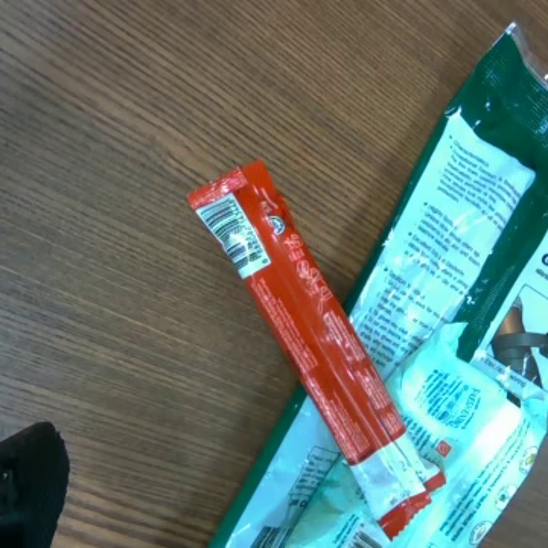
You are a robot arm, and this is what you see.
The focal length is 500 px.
Q1. After rotating the frame by 180°, which direction from the red stick packet located at <239, 204>, right or left, would you look to find the green plastic glove pack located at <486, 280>?
A: left B: right
A1. A: left

Q2. If a pointer moved straight across the picture from left to right, would it pass the red stick packet located at <239, 204> before the green plastic glove pack?
A: yes B: no
A2. A: yes

